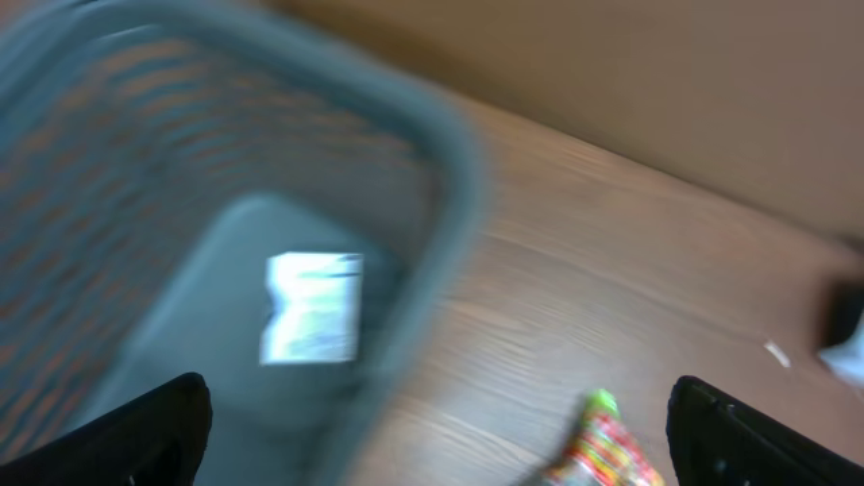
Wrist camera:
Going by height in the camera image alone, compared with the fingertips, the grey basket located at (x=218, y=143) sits higher.
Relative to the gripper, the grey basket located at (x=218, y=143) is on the left.
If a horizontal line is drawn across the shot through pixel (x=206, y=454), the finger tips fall above it.
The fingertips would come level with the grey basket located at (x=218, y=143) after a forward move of 0.33 m.
